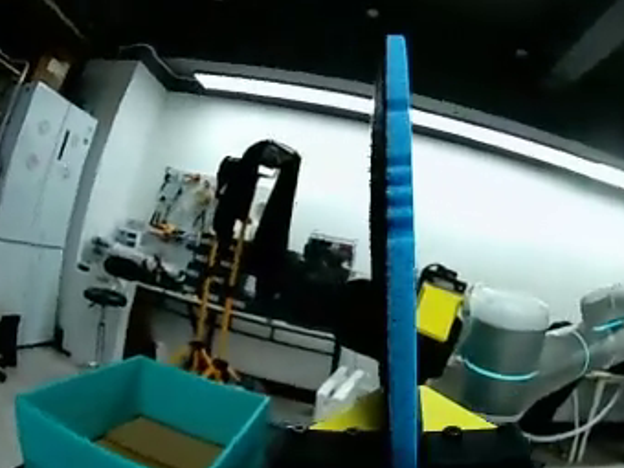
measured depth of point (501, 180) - 3074 millimetres
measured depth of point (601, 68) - 2378 millimetres
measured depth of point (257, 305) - 2792 millimetres
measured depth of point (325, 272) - 2773 millimetres
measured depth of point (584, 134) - 2692 millimetres
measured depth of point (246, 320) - 2820 millimetres
